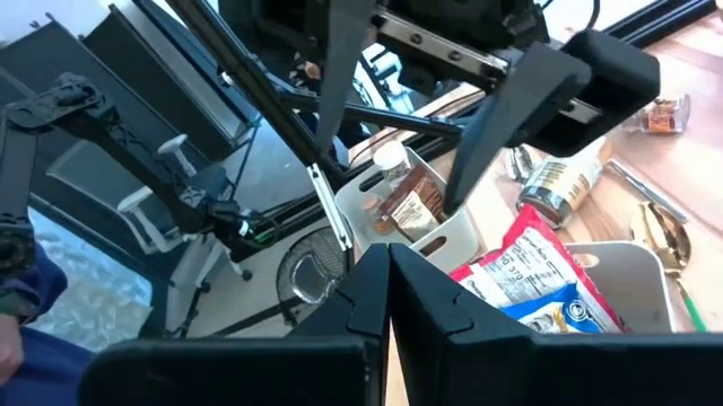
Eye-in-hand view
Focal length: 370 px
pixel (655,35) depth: 52 cm
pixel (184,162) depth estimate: 239 cm
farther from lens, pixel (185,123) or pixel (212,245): Pixel (185,123)
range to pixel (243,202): 304 cm
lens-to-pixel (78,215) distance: 230 cm
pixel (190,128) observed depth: 348 cm
